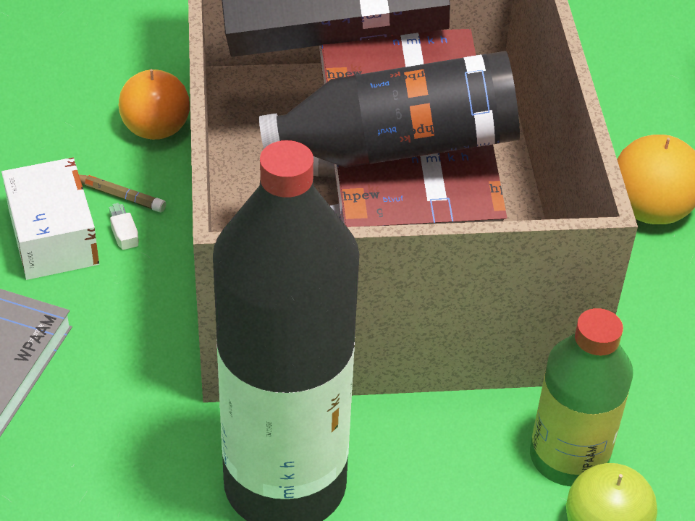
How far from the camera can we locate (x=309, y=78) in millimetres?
1358

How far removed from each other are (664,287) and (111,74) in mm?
536

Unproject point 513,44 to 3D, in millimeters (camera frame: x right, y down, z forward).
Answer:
(151, -196, 1344)

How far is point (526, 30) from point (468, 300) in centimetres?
34.1

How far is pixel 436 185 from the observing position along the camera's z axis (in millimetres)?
1138

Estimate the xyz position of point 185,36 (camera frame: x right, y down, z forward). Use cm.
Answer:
(-15.3, -21.2, 139.9)

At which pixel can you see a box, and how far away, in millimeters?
(51, 218), 1165 millimeters

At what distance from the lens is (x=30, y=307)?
1133 mm

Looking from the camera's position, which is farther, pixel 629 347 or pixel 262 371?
pixel 629 347

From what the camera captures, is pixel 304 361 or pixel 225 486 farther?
pixel 225 486

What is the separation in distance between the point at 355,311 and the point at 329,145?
220mm

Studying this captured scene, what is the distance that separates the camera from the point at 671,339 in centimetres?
115.9

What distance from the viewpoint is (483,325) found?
1064 millimetres

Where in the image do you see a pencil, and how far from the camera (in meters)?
(123, 192), 1.238 meters

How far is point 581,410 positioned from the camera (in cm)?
99.6

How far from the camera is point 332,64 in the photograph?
1187 millimetres

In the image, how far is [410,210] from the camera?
1.125m

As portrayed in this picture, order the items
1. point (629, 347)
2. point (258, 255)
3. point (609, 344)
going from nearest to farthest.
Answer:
point (258, 255) < point (609, 344) < point (629, 347)

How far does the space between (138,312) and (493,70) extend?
334mm
